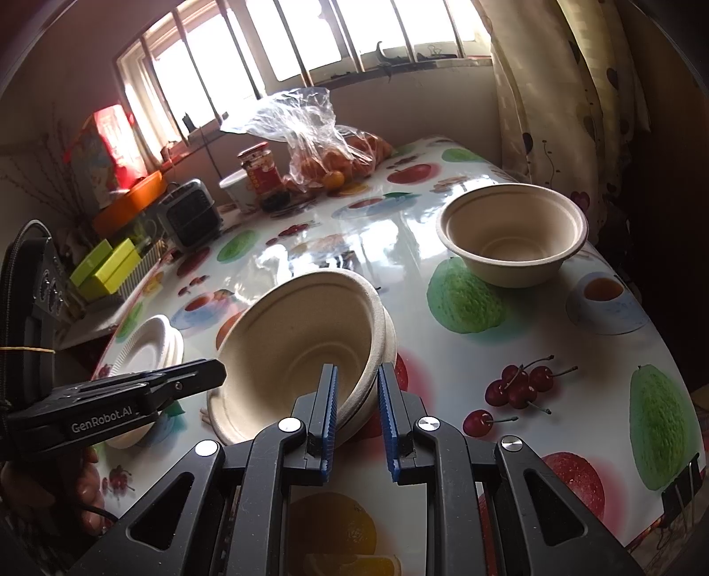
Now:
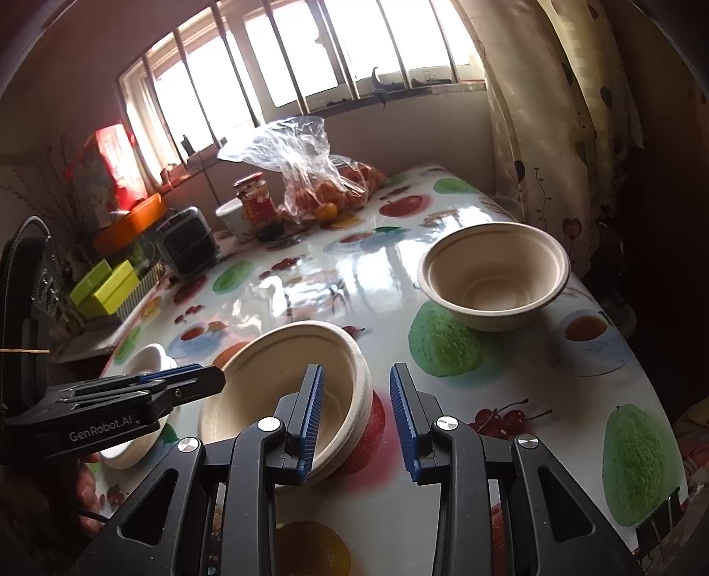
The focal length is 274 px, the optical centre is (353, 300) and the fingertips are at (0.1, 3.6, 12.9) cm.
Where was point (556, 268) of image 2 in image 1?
[573, 227]
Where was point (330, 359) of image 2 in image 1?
[347, 312]
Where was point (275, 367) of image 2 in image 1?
[285, 323]
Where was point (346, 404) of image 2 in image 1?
[366, 360]
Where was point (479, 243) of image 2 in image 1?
[495, 203]
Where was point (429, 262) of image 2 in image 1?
[446, 218]
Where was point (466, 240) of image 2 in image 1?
[482, 200]
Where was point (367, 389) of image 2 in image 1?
[389, 339]
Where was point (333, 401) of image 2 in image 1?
[349, 354]
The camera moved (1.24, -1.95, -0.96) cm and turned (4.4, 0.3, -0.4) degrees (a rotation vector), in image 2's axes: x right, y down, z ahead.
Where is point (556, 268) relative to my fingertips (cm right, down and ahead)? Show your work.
Match in image 1: (573, 227)
Lens distortion: too large to triangulate
Estimated depth ~ 17.2 cm
Right of the camera ~ 16.0 cm
Down from the camera ~ -2.6 cm
Offset = (right, down, depth) - fingertips = (16.0, -2.6, 17.2) - (0.1, 3.6, 12.9) = (15.9, -6.2, 4.3) cm
Between the fingers? no
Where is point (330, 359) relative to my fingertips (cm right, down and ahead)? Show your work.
Match in image 1: (347, 312)
Lens distortion: small
With the camera's turn undone = (347, 312) rotated by (-4.4, -0.3, 0.4) degrees = (345, 333)
Shift in y = 333 - 359 = -26 px
Pixels from centre = 333 - 300 = 33 px
Depth = (focal length * move down - pixels from centre * move ahead) / shift = (274 * (-1.95) - 33 * (-0.96)) / (-26) = (-534.3 - (-31.68)) / (-26) = -502.62 / (-26) = 19.3 cm
Right of the camera = (x - centre x) * depth / focal length = (330 - 353) * 19.3 / 274 = -1.6 cm
Down from the camera = (y - centre y) * depth / focal length = (359 - 300) * 19.3 / 274 = 4.2 cm
Offset = (right, down, depth) - fingertips = (-1.6, 4.2, 19.3) - (0.1, 3.6, 12.9) = (-1.7, 0.6, 6.4) cm
Between the fingers? no
